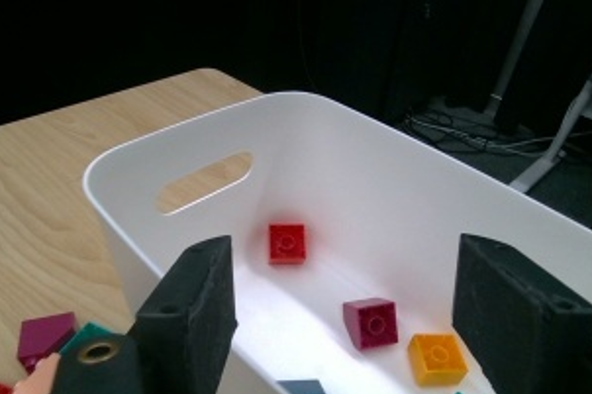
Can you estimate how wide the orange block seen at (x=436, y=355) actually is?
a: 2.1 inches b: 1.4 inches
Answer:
b
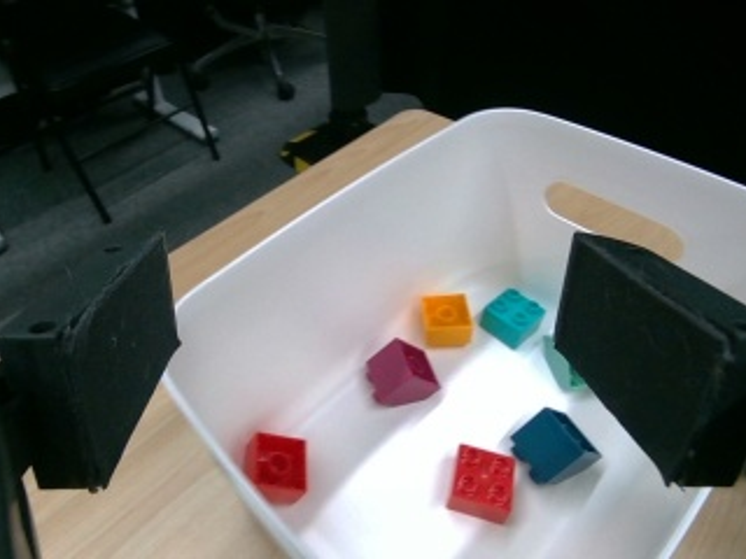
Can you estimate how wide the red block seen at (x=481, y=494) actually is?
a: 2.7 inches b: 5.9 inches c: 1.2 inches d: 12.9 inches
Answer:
c
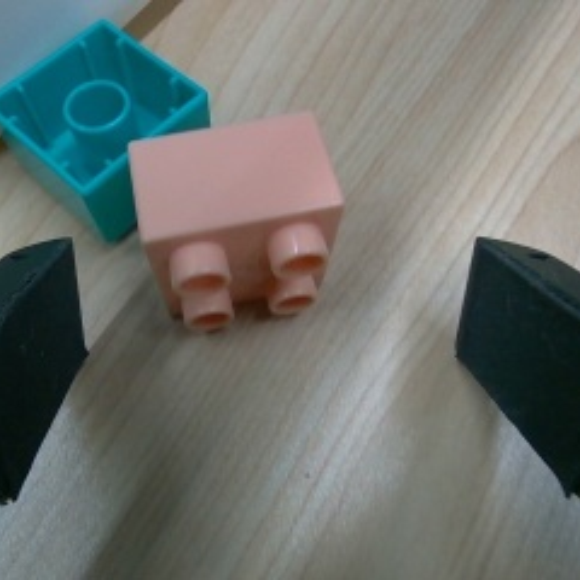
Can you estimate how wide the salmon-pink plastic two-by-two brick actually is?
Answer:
1.2 inches
